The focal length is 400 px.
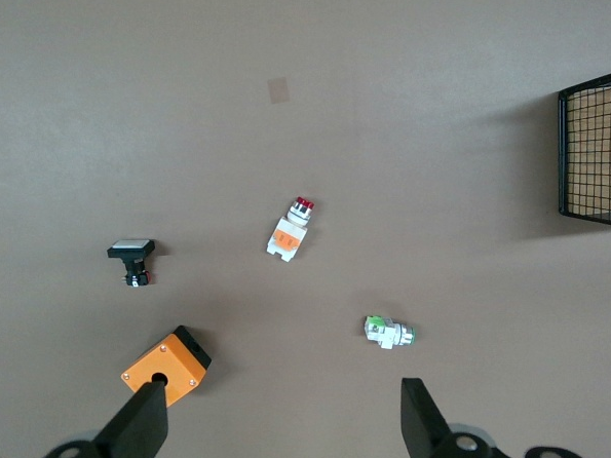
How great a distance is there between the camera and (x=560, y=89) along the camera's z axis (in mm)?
492

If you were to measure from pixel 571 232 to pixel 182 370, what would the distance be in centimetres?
53.9

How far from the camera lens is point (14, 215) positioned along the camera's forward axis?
0.545 m

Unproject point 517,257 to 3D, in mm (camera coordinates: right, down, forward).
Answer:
(284, 38, 527)

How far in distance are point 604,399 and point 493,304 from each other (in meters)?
0.223

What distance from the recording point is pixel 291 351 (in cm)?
56.2

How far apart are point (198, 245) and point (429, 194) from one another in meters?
0.316

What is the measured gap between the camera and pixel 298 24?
492mm

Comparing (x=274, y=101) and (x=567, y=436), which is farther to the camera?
(x=567, y=436)

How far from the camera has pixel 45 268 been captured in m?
0.556

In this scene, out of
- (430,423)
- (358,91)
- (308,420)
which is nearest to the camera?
(430,423)

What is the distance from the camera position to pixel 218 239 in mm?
540

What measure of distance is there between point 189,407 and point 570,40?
27.83 inches

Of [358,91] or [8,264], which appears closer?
[358,91]

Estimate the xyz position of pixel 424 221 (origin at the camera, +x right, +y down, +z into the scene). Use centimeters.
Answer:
(15.8, -1.0, 52.5)

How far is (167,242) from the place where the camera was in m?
0.543

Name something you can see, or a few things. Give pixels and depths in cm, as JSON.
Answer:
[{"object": "orange box", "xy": [165, 366], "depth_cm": 50.3}]

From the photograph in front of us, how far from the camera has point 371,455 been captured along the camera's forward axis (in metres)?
0.584
